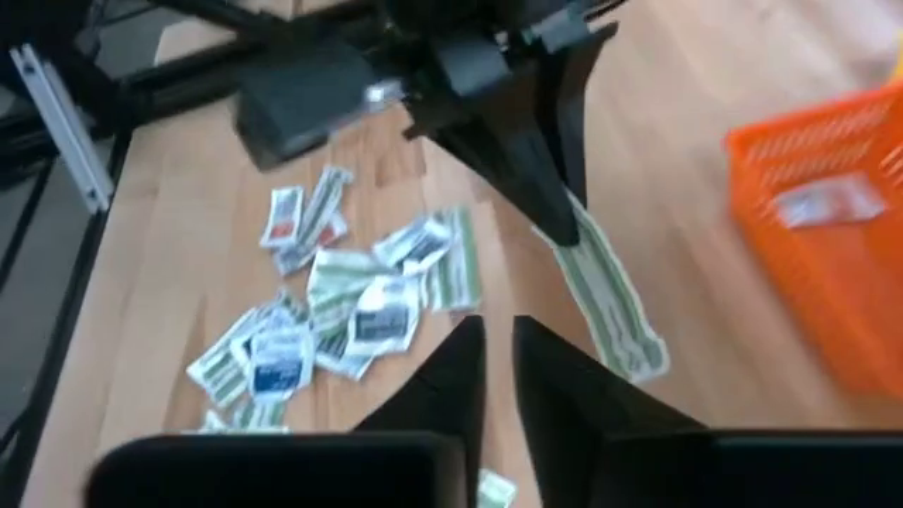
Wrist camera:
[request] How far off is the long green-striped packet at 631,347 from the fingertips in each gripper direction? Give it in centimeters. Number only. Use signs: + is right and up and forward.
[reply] (5.5, -4.0, 5.6)
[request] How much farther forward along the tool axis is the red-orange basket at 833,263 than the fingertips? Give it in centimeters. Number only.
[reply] 14.6
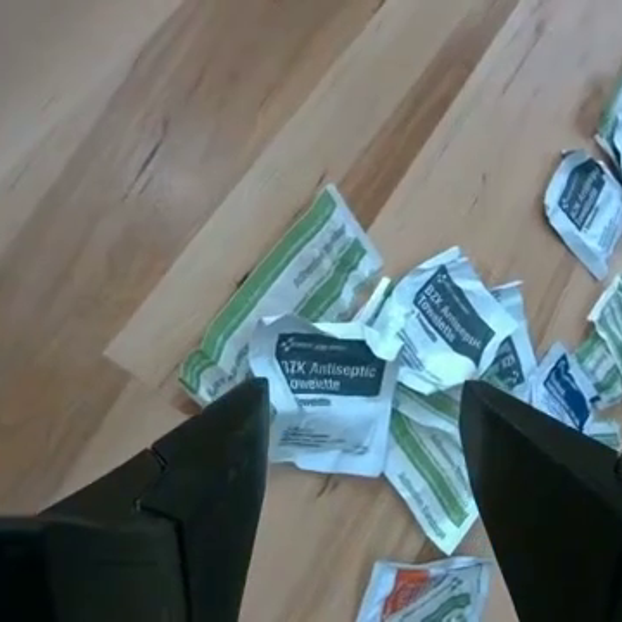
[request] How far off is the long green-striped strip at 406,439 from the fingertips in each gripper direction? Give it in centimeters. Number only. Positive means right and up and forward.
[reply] (2.1, -4.9, 6.9)
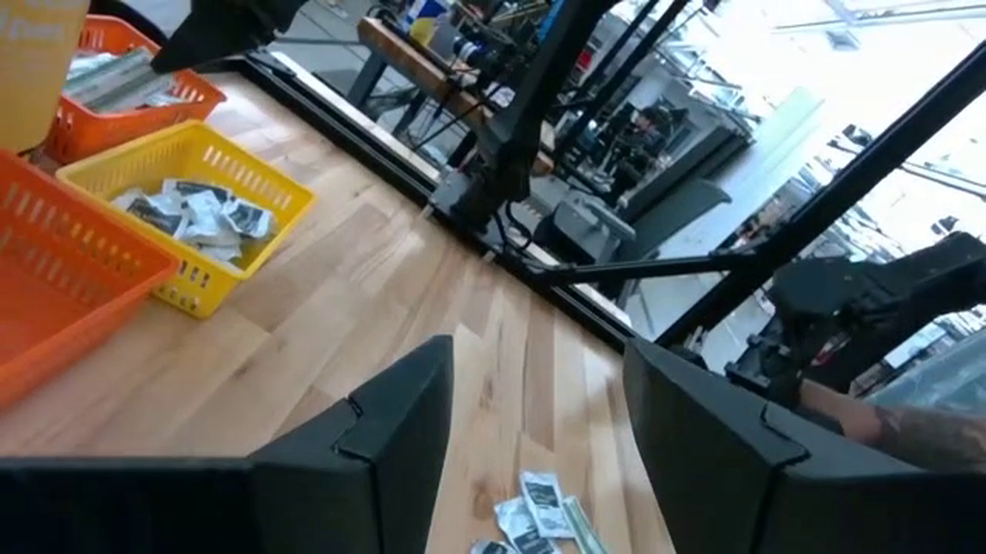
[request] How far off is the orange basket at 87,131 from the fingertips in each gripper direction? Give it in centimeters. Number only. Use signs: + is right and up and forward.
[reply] (-28.7, 3.7, 25.0)
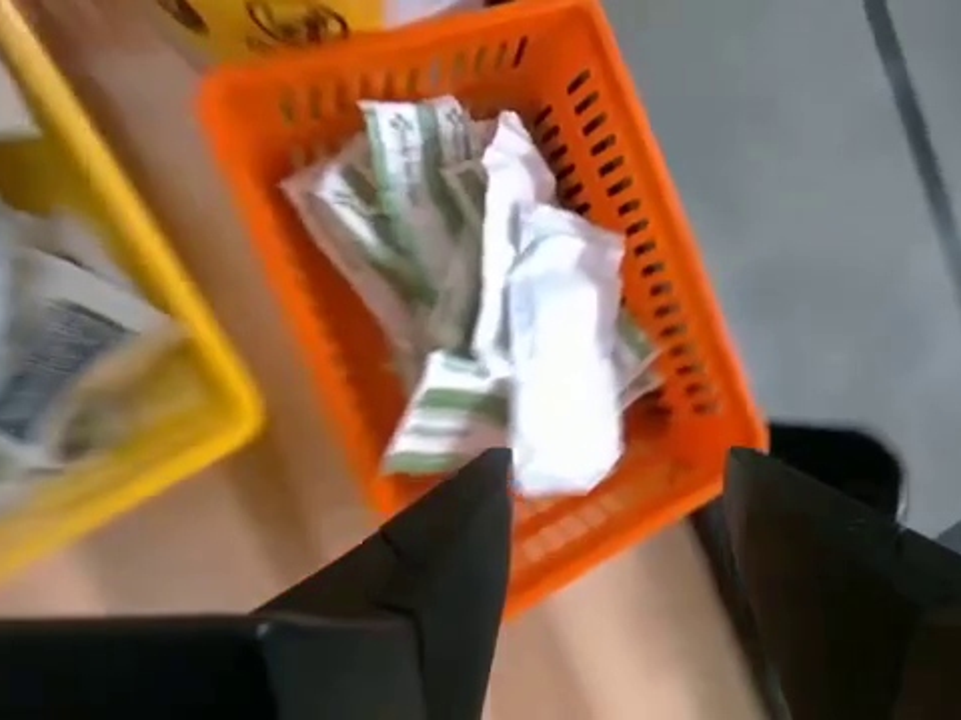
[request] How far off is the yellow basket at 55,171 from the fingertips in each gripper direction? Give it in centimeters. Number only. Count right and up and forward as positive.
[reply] (-14.8, 4.3, 8.3)
